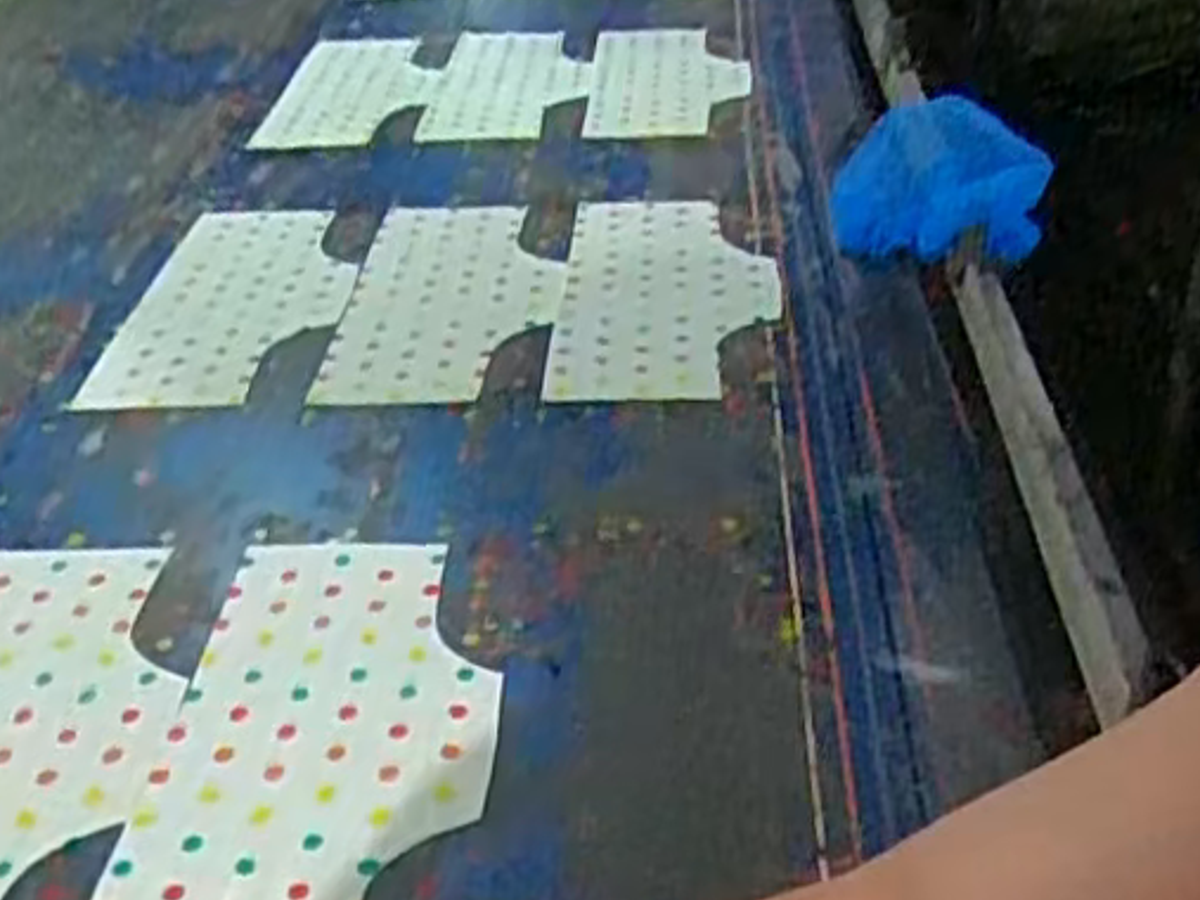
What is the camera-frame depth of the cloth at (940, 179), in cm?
110.1
